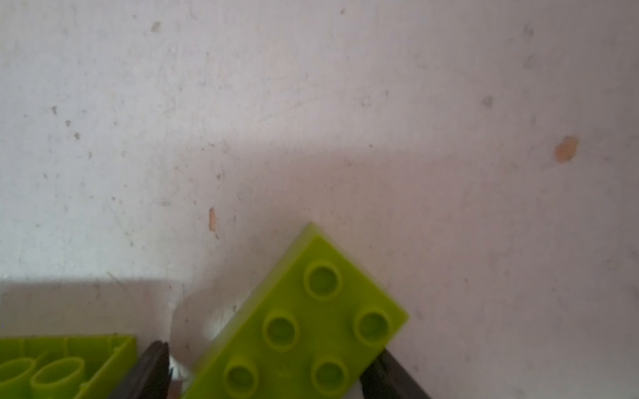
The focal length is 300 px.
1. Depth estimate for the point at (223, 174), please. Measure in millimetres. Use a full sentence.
The range from the camera to the point at (223, 174) is 93 millimetres.
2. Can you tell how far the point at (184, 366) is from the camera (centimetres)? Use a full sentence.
The point at (184, 366) lies at roughly 9.8 centimetres from the camera.
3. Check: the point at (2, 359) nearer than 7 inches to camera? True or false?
True
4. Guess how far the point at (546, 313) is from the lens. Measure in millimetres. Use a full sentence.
From the lens, the point at (546, 313) is about 110 millimetres away.
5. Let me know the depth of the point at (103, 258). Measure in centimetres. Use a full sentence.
From the lens, the point at (103, 258) is about 9.1 centimetres away.
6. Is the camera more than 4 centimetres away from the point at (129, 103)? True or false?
True
